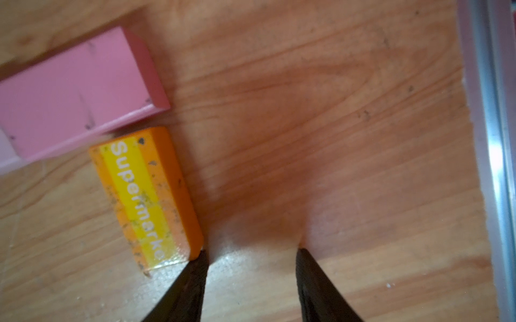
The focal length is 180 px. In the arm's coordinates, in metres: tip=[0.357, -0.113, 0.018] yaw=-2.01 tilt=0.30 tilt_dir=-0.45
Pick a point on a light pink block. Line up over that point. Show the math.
Light pink block: pixel (92, 90)
Where the gripper would land: (254, 254)
Error right in the picture ≈ -0.064 m
Error up in the picture ≈ 0.078 m
Picture right, in the arm's axes = (cos(yaw), sin(yaw)) = (cos(-2.01), sin(-2.01)) = (-0.425, -0.905)
Picture up, in the arm's axes = (-sin(yaw), cos(yaw)) = (0.905, -0.425)
Move = error right × picture right + error up × picture up = -0.064 × (-0.425, -0.905) + 0.078 × (0.905, -0.425) = (0.098, 0.025) m
New position = tip + move = (0.357, -0.113) + (0.098, 0.025) = (0.455, -0.088) m
Length of the move = √(0.098² + 0.025²) = 0.101 m
Already lined up (within 0.02 m)? 0.101 ≥ 0.02, so no
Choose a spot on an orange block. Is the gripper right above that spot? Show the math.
Orange block: pixel (137, 164)
Where the gripper would land: (254, 254)
Error right in the picture ≈ -0.049 m
Error up in the picture ≈ 0.050 m
Picture right, in the arm's axes = (cos(yaw), sin(yaw)) = (cos(-2.01), sin(-2.01)) = (-0.425, -0.905)
Picture up, in the arm's axes = (-sin(yaw), cos(yaw)) = (0.905, -0.425)
Move = error right × picture right + error up × picture up = -0.049 × (-0.425, -0.905) + 0.050 × (0.905, -0.425) = (0.066, 0.023) m
New position = tip + move = (0.357, -0.113) + (0.066, 0.023) = (0.423, -0.090) m
Length of the move = √(0.066² + 0.023²) = 0.070 m
Lined up (within 0.02 m)? 0.070 ≥ 0.02, so no
